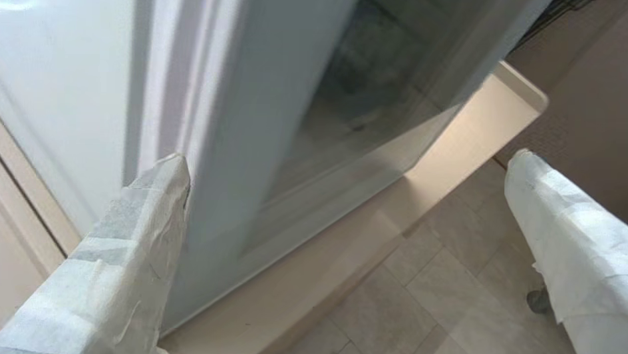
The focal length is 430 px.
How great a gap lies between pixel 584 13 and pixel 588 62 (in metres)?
0.184

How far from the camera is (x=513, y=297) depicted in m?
1.725

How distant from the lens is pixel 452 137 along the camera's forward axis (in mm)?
688

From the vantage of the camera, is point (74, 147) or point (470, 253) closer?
point (74, 147)

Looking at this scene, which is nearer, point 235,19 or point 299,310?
point 235,19

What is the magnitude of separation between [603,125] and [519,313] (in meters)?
0.815

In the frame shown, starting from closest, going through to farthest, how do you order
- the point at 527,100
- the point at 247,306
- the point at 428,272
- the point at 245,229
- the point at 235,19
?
the point at 235,19
the point at 245,229
the point at 247,306
the point at 527,100
the point at 428,272

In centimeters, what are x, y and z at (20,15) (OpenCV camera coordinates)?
(-17.3, -9.5, 25.5)

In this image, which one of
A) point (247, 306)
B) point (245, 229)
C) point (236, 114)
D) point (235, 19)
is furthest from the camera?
point (247, 306)

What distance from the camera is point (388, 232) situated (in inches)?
20.05

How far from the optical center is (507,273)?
1778 millimetres

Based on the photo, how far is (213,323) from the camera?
36.5 cm

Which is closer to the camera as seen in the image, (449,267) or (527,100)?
(527,100)

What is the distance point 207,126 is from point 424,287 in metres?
1.536

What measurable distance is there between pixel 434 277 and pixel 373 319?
0.328m

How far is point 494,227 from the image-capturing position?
1.891m

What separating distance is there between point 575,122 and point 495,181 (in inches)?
16.47

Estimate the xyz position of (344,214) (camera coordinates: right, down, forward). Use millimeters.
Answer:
(33, 41, 472)

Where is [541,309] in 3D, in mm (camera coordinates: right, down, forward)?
(903, 523, 1697)

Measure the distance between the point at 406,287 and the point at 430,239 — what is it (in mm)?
259

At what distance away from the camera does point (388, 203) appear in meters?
0.540

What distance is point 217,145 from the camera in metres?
0.175

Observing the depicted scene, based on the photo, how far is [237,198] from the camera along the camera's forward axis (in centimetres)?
23.3
